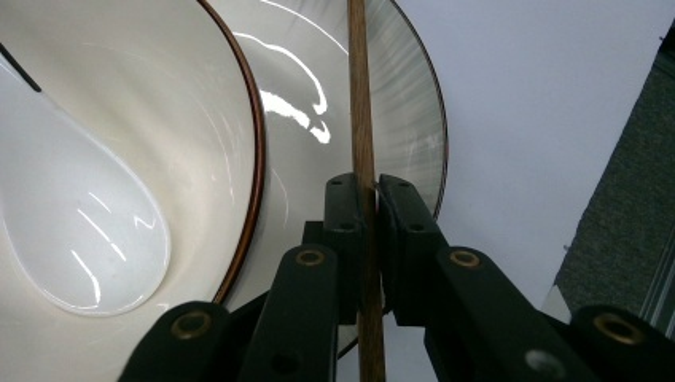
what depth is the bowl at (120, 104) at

approx. 12.0 cm

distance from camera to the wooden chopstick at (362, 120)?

approx. 10.2 cm

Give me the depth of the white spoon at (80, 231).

approx. 10.5 cm

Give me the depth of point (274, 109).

approx. 13.9 cm

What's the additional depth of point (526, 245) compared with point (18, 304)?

approx. 4.2 cm

